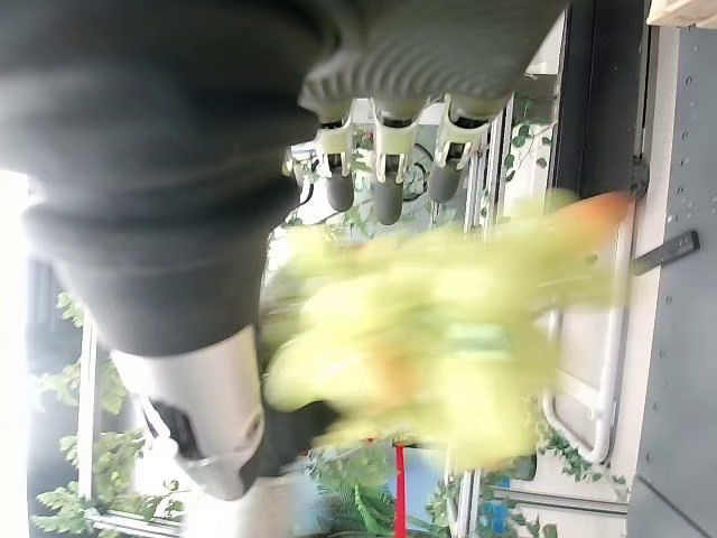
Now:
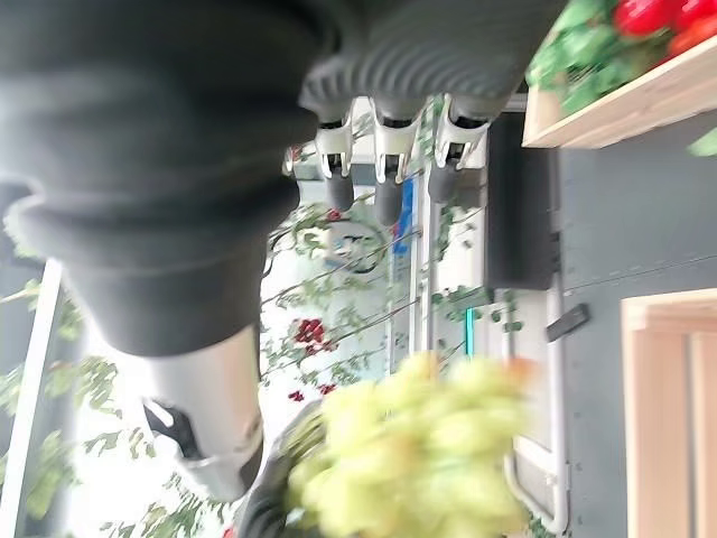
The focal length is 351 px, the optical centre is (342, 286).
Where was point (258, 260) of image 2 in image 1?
on the gripper
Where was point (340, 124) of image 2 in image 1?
on the gripper
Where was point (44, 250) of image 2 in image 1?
on the gripper
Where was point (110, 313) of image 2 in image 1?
on the gripper
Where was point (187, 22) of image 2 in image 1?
on the gripper
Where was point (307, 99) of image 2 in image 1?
on the gripper
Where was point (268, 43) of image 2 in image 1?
on the gripper
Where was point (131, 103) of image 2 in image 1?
on the gripper
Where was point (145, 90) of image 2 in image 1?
on the gripper
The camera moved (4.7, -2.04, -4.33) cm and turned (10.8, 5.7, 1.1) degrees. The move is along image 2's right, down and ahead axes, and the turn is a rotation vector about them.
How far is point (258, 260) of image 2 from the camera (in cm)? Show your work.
In image 1: it moves with the camera, so can't triangulate
Estimated depth: about 7.3 cm
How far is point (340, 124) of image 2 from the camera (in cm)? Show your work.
In image 1: it moves with the camera, so can't triangulate
Estimated depth: about 15.5 cm
